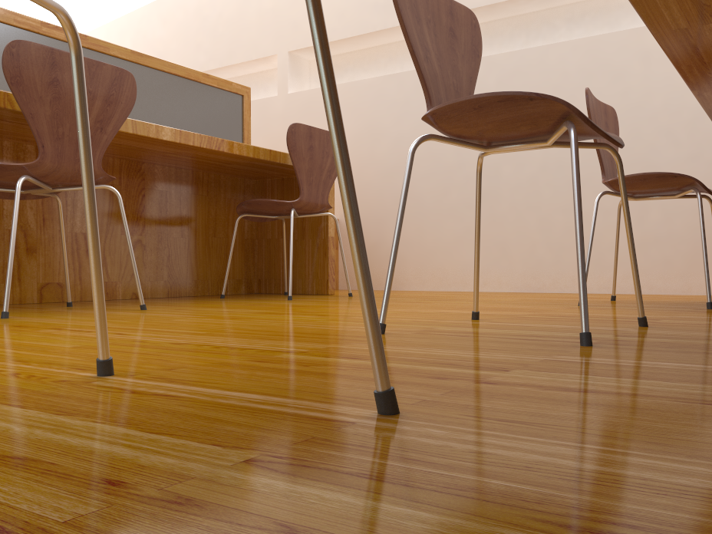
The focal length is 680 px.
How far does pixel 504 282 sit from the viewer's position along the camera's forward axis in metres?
3.43

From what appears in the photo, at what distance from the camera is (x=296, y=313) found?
1796mm

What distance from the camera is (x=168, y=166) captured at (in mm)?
2894

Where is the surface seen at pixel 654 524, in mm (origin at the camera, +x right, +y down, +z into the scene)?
(132, 114, 299)

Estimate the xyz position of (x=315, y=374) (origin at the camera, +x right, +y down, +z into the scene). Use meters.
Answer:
(-0.04, 0.12, 0.74)

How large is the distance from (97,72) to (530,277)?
7.35ft

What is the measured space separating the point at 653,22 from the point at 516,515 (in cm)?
117

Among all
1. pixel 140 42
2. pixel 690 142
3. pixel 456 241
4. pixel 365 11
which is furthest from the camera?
pixel 140 42

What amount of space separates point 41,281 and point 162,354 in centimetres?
173

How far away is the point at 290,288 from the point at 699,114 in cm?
192

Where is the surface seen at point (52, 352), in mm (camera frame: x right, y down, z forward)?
(-423, 119, 951)

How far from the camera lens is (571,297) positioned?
9.09 feet

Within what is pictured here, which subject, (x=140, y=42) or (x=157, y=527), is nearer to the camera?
(x=157, y=527)

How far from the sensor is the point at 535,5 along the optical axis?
350 centimetres

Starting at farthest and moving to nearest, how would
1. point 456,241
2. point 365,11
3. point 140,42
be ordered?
point 140,42 → point 365,11 → point 456,241

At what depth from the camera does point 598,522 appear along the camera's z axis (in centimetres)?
30

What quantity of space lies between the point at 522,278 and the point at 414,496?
3.14 m

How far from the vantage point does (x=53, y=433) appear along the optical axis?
47 centimetres

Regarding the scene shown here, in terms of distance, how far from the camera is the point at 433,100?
1287 mm

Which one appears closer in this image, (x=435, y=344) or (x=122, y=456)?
(x=122, y=456)

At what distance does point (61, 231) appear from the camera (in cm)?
213

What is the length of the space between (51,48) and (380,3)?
2.47 m

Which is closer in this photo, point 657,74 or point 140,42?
point 657,74
